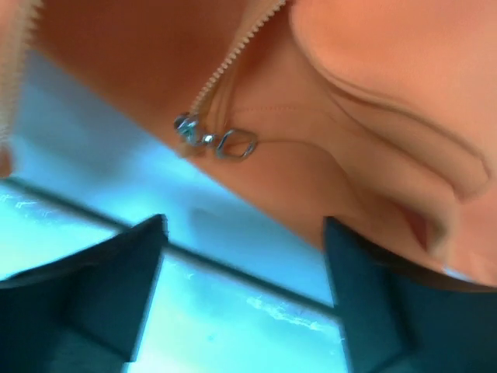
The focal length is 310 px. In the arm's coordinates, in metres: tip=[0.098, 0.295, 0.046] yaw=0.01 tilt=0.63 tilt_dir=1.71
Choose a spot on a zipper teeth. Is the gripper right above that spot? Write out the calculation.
Zipper teeth: pixel (233, 54)
Where the gripper would land: (250, 204)
Offset right in the image ≈ -0.007 m
Offset up in the image ≈ 0.080 m
Image right, in the arm's axes = (cos(yaw), sin(yaw)) = (cos(0.01), sin(0.01)) = (1.000, 0.010)
Image up, in the arm's axes = (-sin(yaw), cos(yaw)) = (-0.010, 1.000)
Move = offset right × image right + offset up × image up = -0.007 × (1.000, 0.010) + 0.080 × (-0.010, 1.000) = (-0.008, 0.080) m
New position = tip + move = (0.098, 0.295) + (-0.008, 0.080) = (0.090, 0.375) m
Distance to move = √((-0.008)² + 0.080²) = 0.080 m
Lined up (within 0.02 m)? 0.080 ≥ 0.02, so no
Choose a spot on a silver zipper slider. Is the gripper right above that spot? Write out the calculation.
Silver zipper slider: pixel (213, 138)
Where the gripper would land: (250, 204)
Offset right in the image ≈ -0.020 m
Offset up in the image ≈ 0.038 m
Image right, in the arm's axes = (cos(yaw), sin(yaw)) = (cos(0.01), sin(0.01)) = (1.000, 0.010)
Image up, in the arm's axes = (-sin(yaw), cos(yaw)) = (-0.010, 1.000)
Move = offset right × image right + offset up × image up = -0.020 × (1.000, 0.010) + 0.038 × (-0.010, 1.000) = (-0.020, 0.038) m
New position = tip + move = (0.098, 0.295) + (-0.020, 0.038) = (0.078, 0.333) m
Distance to move = √((-0.020)² + 0.038²) = 0.043 m
Lined up (within 0.02 m)? 0.043 ≥ 0.02, so no
